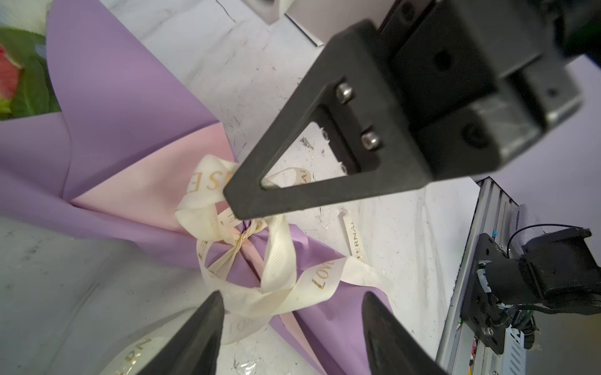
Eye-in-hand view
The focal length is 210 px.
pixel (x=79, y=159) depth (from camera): 18.7 cm
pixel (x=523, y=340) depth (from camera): 34.7 cm
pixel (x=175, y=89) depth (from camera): 18.0 cm
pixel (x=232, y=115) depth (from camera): 32.6 cm
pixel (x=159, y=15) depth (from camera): 36.2 cm
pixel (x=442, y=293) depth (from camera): 32.6 cm
